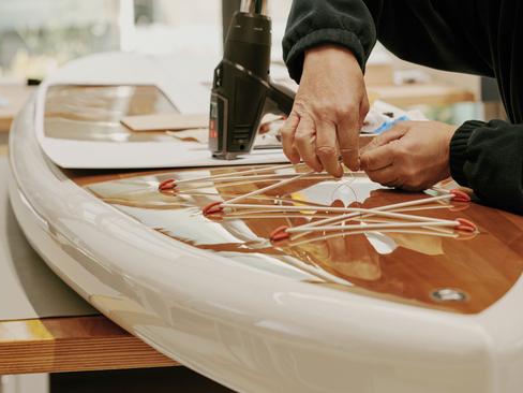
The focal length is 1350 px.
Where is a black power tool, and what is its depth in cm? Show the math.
Position in the image: (243, 87)
Endpoints: (232, 159), (257, 8)
Size in pixels = √((257 - 232)² + (159 - 8)²) = 153 px
True size ≈ 22.0 cm
Depth = focal length · true size / size in pixels = 1350 · 22.0 / 153 = 194.1 cm
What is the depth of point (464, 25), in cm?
188.9
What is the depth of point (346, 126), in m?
1.639
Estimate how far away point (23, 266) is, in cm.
178.0
